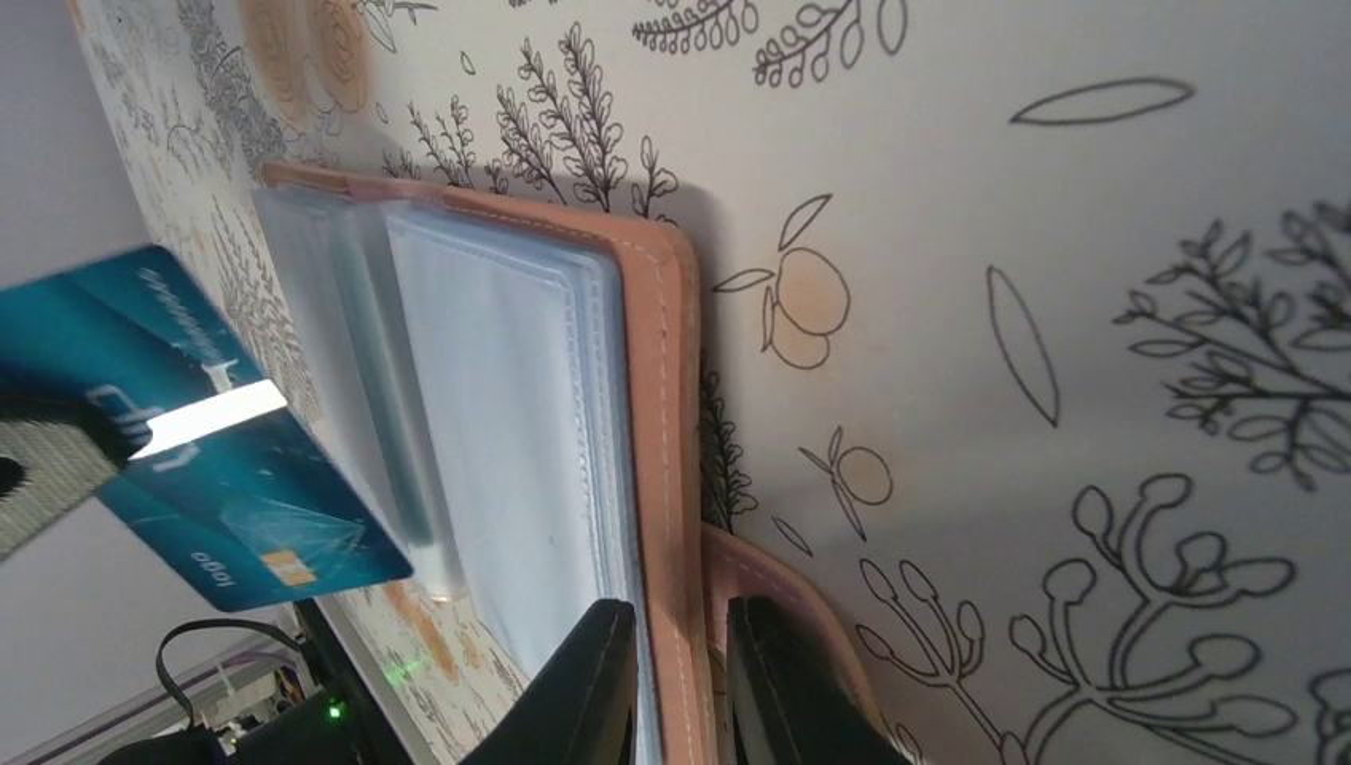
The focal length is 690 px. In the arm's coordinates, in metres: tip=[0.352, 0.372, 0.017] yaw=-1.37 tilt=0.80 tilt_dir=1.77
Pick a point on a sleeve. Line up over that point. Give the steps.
Sleeve: at (504, 399)
Spot straight below the gripper: (695, 630)
Gap right in the picture ≈ -0.039 m
Gap up in the picture ≈ 0.023 m
Picture right, in the arm's axes = (cos(yaw), sin(yaw)) = (cos(-1.37), sin(-1.37)) = (0.199, -0.980)
Picture up, in the arm's axes = (-sin(yaw), cos(yaw)) = (0.980, 0.199)
Move = gap right × picture right + gap up × picture up = -0.039 × (0.199, -0.980) + 0.023 × (0.980, 0.199) = (0.015, 0.043) m
Goal = tip + move = (0.352, 0.372) + (0.015, 0.043) = (0.367, 0.415) m
Length of the move = √(0.015² + 0.043²) = 0.046 m
Lined up to begin with (within 0.02 m)? 0.046 ≥ 0.02, so no
